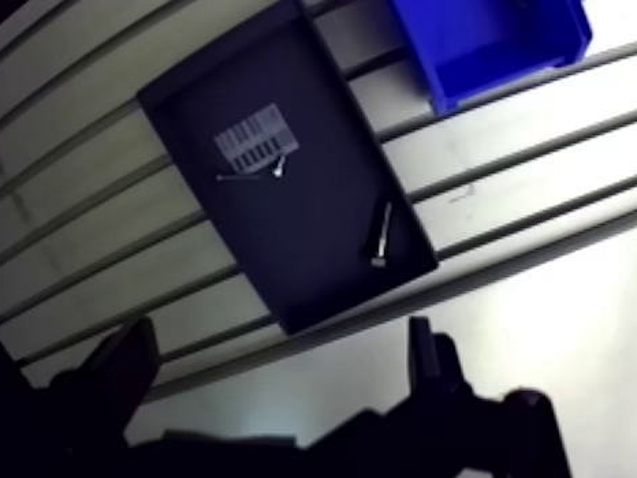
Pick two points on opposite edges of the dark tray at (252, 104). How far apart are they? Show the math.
Real span ≈ 12.6 cm
Opposite edges: (210, 218), (368, 128)
Span in pixels = √((368 - 210)² + (218 - 128)²) = 182 px
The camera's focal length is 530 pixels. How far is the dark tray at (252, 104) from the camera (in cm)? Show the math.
Distance = focal length × real span / span in pixels = 530 × 12.6 / 182 = 36.7 cm
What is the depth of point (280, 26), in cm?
30.0
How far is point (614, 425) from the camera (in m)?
0.456
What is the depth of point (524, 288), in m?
0.395
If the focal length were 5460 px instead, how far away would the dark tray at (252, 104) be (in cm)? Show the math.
Distance = focal length × real span / span in pixels = 5460 × 12.6 / 182 = 378.0 cm
